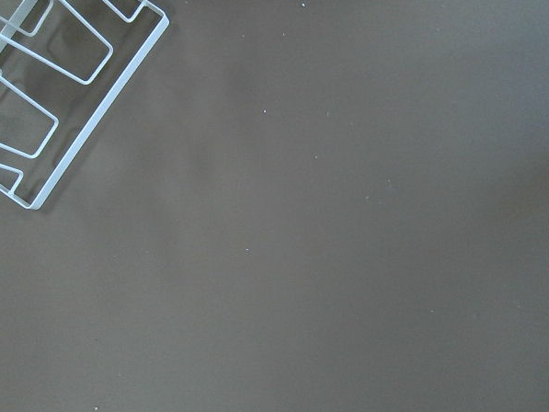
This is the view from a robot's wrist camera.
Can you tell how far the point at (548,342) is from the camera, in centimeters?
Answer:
About 38.1 centimeters.
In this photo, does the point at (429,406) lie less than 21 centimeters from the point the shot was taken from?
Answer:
no
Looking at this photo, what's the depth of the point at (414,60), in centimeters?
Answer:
Approximately 40.3 centimeters.
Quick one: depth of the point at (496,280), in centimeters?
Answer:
The depth is 38.6 centimeters.
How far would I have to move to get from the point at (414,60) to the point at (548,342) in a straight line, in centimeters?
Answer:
I'd say 28.2 centimeters.
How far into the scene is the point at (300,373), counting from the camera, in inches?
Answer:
Close to 15.2 inches.
